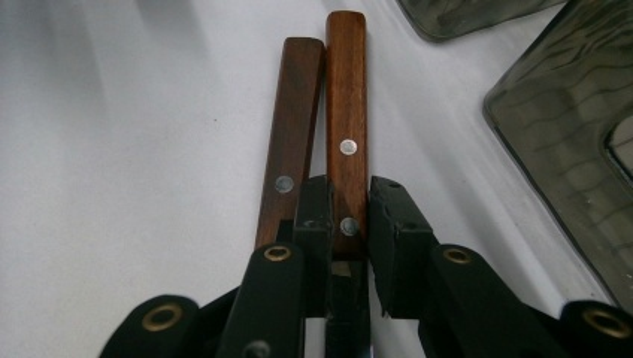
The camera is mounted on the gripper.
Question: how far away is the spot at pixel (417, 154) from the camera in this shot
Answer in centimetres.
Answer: 12.1cm.

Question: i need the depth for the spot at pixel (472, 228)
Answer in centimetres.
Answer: 11.2cm.

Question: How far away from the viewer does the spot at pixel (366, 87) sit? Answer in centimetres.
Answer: 11.9cm.

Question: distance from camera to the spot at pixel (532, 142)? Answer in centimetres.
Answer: 11.1cm.

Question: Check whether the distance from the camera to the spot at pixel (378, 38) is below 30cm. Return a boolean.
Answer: True

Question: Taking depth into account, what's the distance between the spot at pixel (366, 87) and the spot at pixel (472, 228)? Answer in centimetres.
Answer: 6.3cm.

